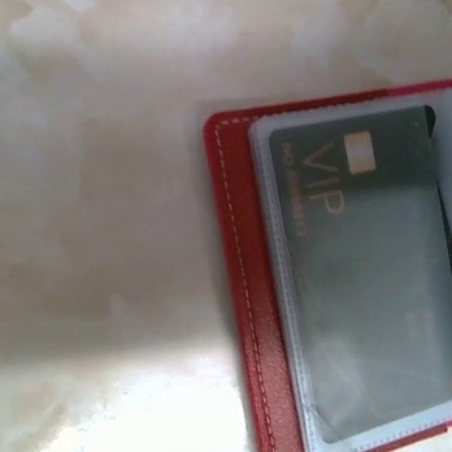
[request] real length of the black VIP card at (372, 311)? I need it in millimeters. Leave out the unit.
[reply] 86
